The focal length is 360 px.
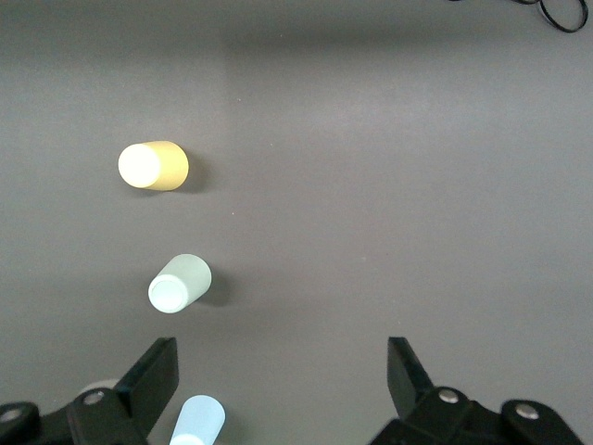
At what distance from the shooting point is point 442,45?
1.682 feet

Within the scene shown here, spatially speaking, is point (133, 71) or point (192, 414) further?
point (192, 414)

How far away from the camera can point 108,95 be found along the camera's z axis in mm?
531

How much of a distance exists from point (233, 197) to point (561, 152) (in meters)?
0.499

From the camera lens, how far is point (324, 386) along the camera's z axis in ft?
1.984

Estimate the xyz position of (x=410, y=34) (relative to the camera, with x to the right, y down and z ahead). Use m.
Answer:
(0.161, -0.272, 0.511)

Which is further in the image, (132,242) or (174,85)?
(132,242)

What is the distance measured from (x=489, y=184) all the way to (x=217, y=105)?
429 millimetres

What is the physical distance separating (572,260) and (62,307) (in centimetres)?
82.8

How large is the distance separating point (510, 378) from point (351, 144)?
0.473 m

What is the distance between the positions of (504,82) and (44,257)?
0.760 metres

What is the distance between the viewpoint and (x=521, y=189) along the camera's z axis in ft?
1.786

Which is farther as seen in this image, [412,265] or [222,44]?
[412,265]

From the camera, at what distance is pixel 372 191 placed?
0.549 meters

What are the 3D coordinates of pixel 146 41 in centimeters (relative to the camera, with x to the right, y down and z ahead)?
(-22.2, -26.6, 51.8)

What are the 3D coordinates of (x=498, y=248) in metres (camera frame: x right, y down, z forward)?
(0.315, 0.039, 0.560)

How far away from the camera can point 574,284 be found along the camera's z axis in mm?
568

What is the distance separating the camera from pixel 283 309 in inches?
22.97

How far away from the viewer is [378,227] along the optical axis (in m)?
0.558

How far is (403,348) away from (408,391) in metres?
0.021

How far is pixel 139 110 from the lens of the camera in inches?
21.04
